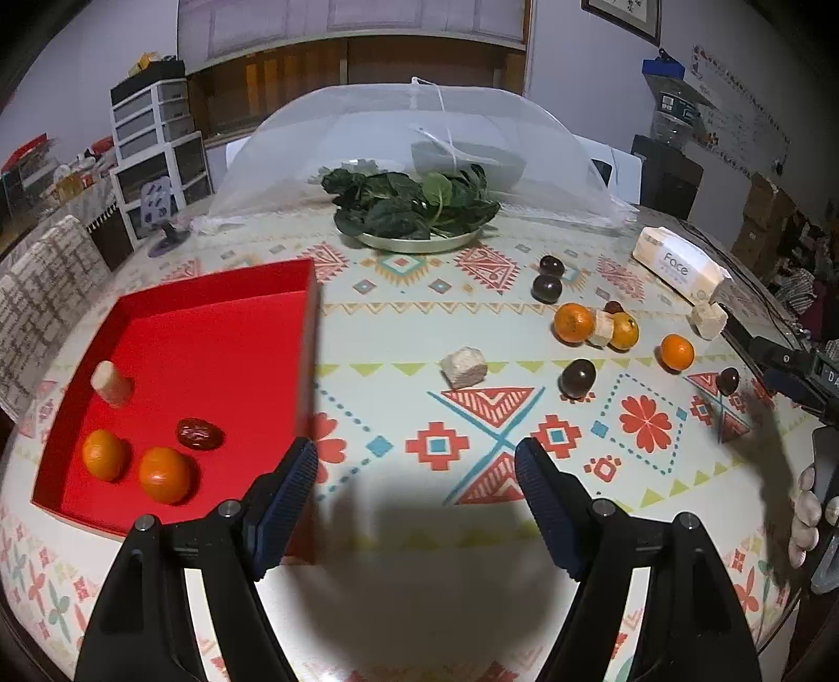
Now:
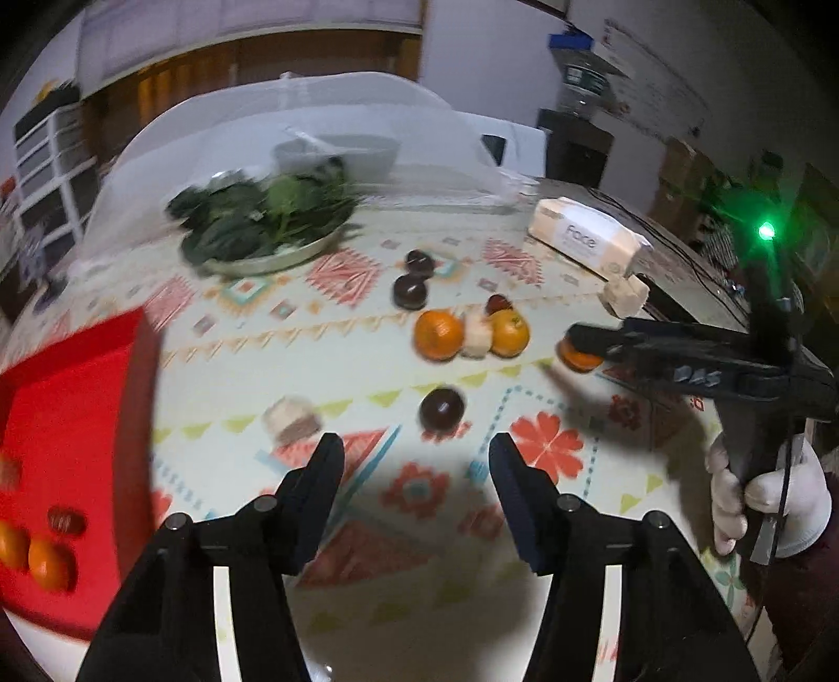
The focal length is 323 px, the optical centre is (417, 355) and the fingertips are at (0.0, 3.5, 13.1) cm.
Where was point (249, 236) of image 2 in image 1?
[410, 220]
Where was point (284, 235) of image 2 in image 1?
[435, 224]
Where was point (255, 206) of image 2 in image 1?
[414, 194]
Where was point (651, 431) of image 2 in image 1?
[720, 428]
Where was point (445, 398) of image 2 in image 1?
[583, 367]
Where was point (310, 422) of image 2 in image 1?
[482, 371]
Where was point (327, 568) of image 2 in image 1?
[485, 488]
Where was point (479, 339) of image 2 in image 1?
[604, 331]
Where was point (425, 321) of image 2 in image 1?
[566, 310]
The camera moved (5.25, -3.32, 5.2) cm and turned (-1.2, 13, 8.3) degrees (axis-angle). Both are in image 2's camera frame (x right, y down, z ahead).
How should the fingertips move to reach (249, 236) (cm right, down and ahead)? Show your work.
In image 1: (410, 220)
Lens distortion: too large to triangulate
Depth by eye ≈ 24.9 cm
Right of the camera ≈ -15.1 cm
Down from the camera ≈ -10.7 cm
Offset = (right, down, depth) - fingertips = (-15.1, -10.7, 24.9) - (0.0, 3.5, 13.1) = (-15.1, -14.2, 11.8) cm
Between the fingers? no
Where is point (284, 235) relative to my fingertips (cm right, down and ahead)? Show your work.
In image 1: (435, 224)
Lens distortion: too large to triangulate
Depth by eye ≈ 28.1 cm
Right of the camera ≈ -13.0 cm
Down from the camera ≈ -11.7 cm
Offset = (right, down, depth) - fingertips = (-13.0, -11.7, 28.1) - (0.0, 3.5, 13.1) = (-13.0, -15.2, 15.0) cm
Between the fingers? no
